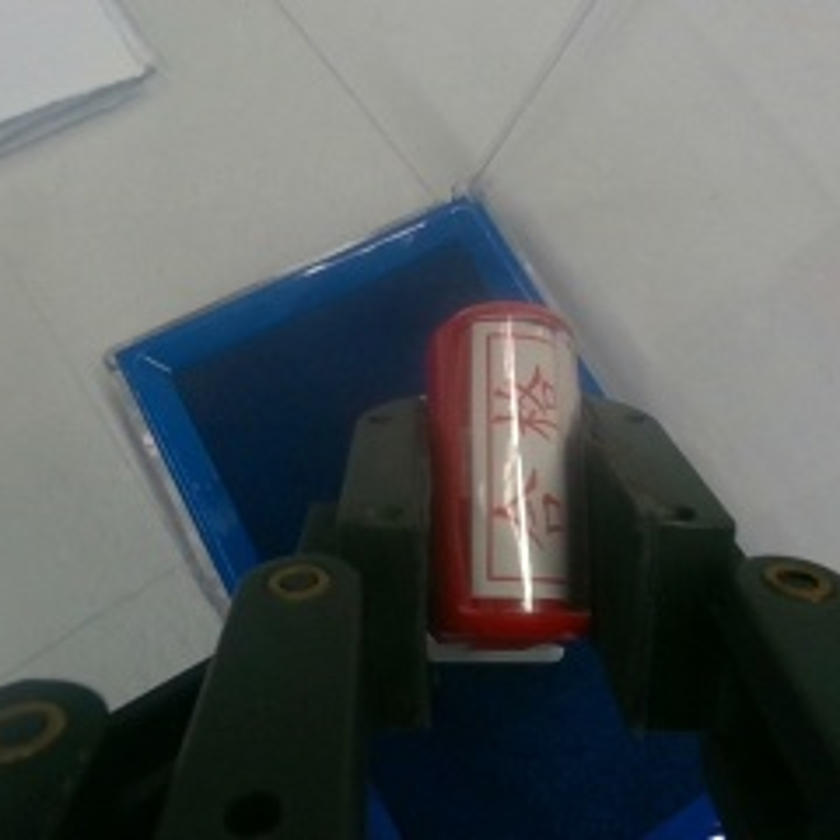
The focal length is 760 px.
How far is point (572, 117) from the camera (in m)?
0.19
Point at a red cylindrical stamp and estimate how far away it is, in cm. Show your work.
Position in the image: (502, 358)
Edge pixels: (500, 306), (511, 645)
Span in pixels = sqrt((511 - 500)^2 + (645 - 306)^2) = 339 px
Real span ≈ 4.3 cm
Distance = focal length * real span / span in pixels = 760 * 4.3 / 339 = 9.6 cm
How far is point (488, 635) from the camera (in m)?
0.09
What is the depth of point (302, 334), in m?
0.15
